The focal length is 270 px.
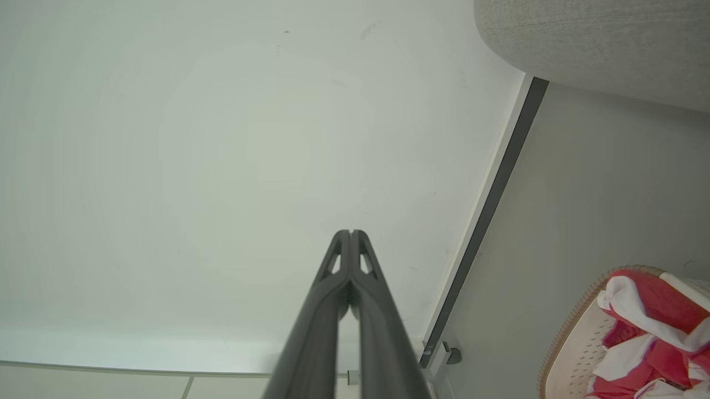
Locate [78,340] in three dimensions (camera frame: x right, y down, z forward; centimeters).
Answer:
(-104.0, 45.5, 97.8)

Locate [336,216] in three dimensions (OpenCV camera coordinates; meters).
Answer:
(-0.048, -0.011, 0.774)

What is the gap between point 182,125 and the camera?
2.016 feet

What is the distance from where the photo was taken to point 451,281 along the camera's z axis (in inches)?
36.48

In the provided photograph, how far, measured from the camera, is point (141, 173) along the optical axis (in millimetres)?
667

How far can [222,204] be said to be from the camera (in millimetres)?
730

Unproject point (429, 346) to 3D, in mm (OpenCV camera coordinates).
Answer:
(310, 512, 1103)

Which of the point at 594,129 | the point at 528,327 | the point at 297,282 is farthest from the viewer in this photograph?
the point at 297,282

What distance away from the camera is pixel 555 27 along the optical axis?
22.1 cm

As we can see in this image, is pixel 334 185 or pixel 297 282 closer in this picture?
pixel 334 185

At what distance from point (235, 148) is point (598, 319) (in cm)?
76.3

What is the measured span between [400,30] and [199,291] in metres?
0.928

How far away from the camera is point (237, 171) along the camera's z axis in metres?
0.683

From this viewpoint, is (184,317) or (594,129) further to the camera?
(184,317)

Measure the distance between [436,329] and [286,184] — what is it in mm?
808

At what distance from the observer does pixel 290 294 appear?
3.036 feet

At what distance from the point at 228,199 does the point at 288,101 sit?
30.4cm

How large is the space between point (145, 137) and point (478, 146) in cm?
80.5

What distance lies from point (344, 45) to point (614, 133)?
1.754 ft

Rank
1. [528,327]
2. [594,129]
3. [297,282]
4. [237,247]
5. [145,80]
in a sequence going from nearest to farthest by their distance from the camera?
[594,129] → [145,80] → [528,327] → [237,247] → [297,282]

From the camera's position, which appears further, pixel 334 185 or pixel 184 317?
pixel 184 317

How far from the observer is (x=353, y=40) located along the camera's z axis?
0.549 m

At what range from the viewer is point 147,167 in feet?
2.166
